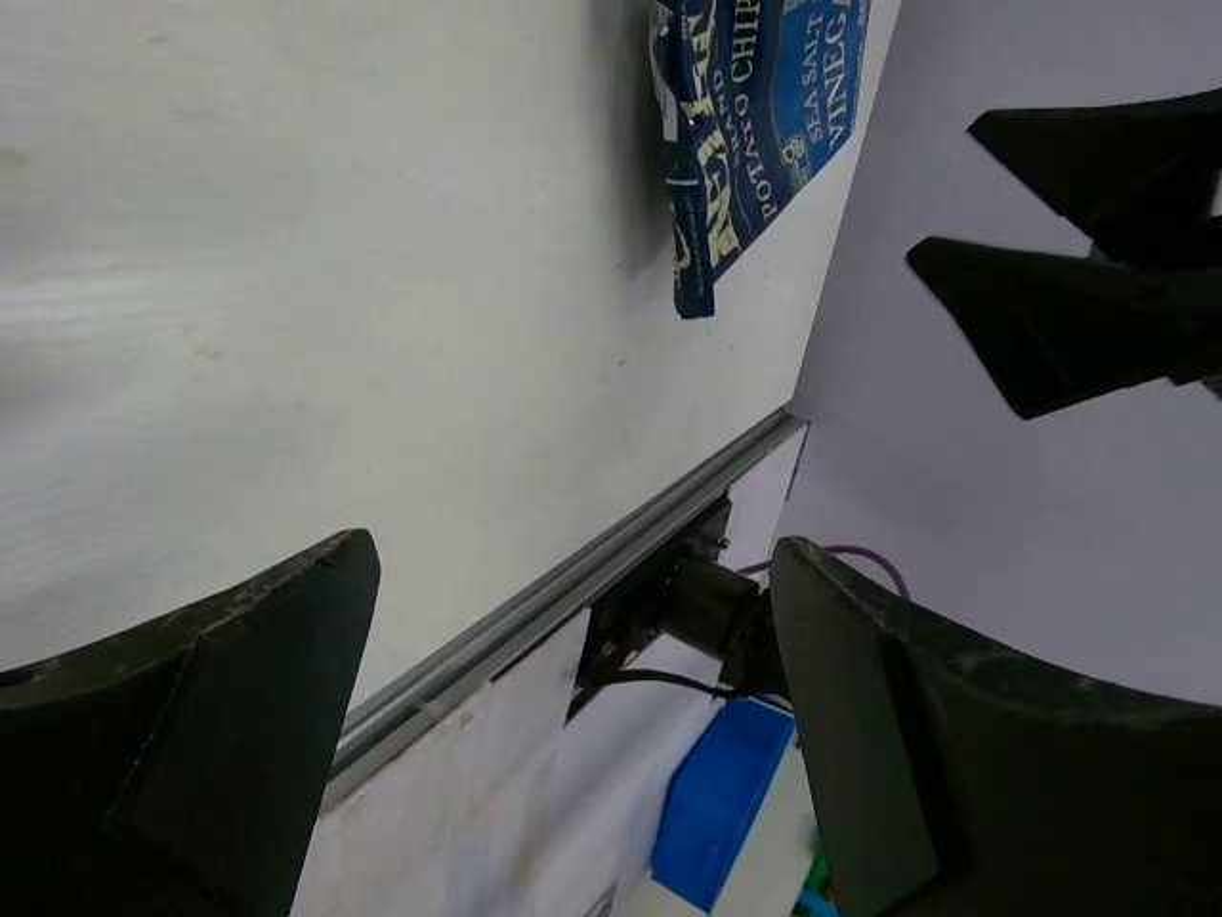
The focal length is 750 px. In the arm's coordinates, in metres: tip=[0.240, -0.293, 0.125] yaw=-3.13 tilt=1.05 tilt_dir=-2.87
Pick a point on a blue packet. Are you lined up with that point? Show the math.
Blue packet: at (757, 77)
Going straight down, the gripper lands at: (227, 403)
Error right in the picture ≈ 0.254 m
Error up in the picture ≈ 0.040 m
Picture right, in the arm's axes = (cos(yaw), sin(yaw)) = (cos(-3.13), sin(-3.13)) = (-1.000, -0.012)
Picture up, in the arm's axes = (-sin(yaw), cos(yaw)) = (0.012, -1.000)
Move = error right × picture right + error up × picture up = 0.254 × (-1.000, -0.012) + 0.040 × (0.012, -1.000) = (-0.254, -0.043) m
Goal = tip + move = (0.240, -0.293) + (-0.254, -0.043) = (-0.014, -0.336) m
Distance to move = √((-0.254)² + (-0.043)²) = 0.258 m
Lined up (within 0.02 m)? 0.258 ≥ 0.02, so no
